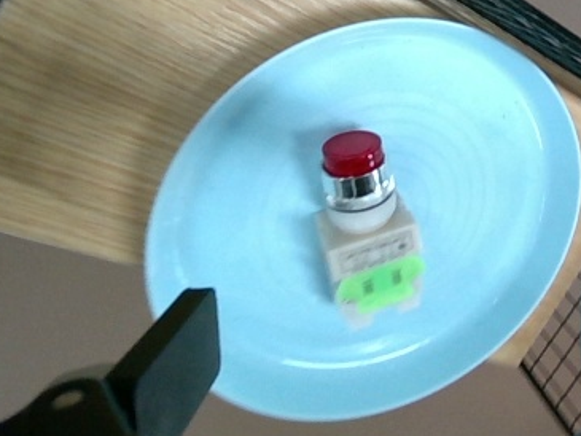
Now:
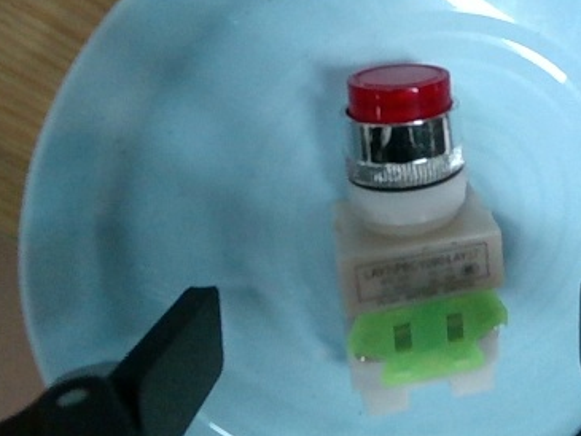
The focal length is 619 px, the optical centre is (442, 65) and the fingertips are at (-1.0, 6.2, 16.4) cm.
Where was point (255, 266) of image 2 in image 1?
[271, 255]
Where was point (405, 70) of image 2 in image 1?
[354, 139]
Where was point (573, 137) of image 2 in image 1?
[458, 153]
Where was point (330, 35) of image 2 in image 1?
[305, 118]
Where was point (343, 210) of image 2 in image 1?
[325, 222]
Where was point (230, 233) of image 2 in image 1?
[254, 238]
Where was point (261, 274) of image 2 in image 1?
[275, 260]
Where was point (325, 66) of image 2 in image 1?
[303, 134]
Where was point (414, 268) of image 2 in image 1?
[371, 250]
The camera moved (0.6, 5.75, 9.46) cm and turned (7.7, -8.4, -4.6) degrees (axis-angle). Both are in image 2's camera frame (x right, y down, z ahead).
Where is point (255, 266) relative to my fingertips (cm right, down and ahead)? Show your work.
Match in image 1: (271, 255)
Lens distortion: small
With the camera's turn undone = (271, 255) rotated by (-7.7, 8.4, 4.6) degrees = (341, 331)
Parallax in x = 341 - 255 = 86 px
Pixels from centre = 341 - 442 = -101 px
Depth = (focal length · move right - pixels from centre · move ahead) / parallax = (619 · 0.6 - (-101) · 9.46) / 86 = (371.4 - (-955.46)) / 86 = 1326.86 / 86 = 15.4 cm
Right of the camera = (x - centre x) · depth / focal length = (255 - 442) · 15.4 / 619 = -4.7 cm
Down from the camera = (y - centre y) · depth / focal length = (266 - 65) · 15.4 / 619 = 5.0 cm
From the fingertips = (right, down, depth) - fingertips = (-4.7, 5.0, 15.4) - (-1.0, 6.2, 16.4) = (-3.7, -1.2, -1.0) cm
Between the fingers? maybe
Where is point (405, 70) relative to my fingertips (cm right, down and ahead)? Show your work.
Match in image 1: (354, 139)
Lens distortion: small
With the camera's turn undone = (354, 139) rotated by (-7.7, 8.4, 4.6) degrees = (435, 220)
Parallax in y = 220 - 70 = 150 px
Pixels from centre = 220 - 65 = 155 px
Depth = (focal length · move down - pixels from centre · move ahead) / parallax = (619 · 5.75 - 155 · 9.46) / 150 = (3559.25 - 1466.3) / 150 = 2092.95 / 150 = 14.0 cm
Right of the camera = (x - centre x) · depth / focal length = (405 - 442) · 14.0 / 619 = -0.8 cm
Down from the camera = (y - centre y) · depth / focal length = (70 - 65) · 14.0 / 619 = 0.1 cm
From the fingertips = (right, down, depth) - fingertips = (-0.8, 0.1, 14.0) - (-1.0, 6.2, 16.4) = (0.2, -6.1, -2.4) cm
Between the fingers? no
